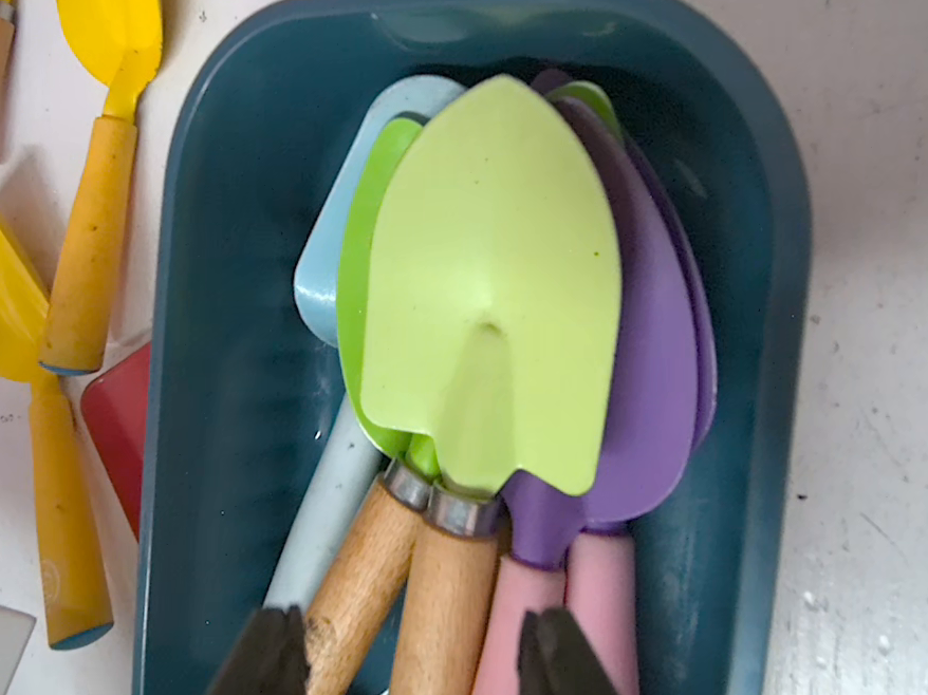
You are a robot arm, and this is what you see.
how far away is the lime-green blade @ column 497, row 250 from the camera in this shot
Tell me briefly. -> The lime-green blade @ column 497, row 250 appears at a camera distance of 18.4 cm.
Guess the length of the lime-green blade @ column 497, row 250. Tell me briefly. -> The object referred to as the lime-green blade @ column 497, row 250 is roughly 10.1 cm long.
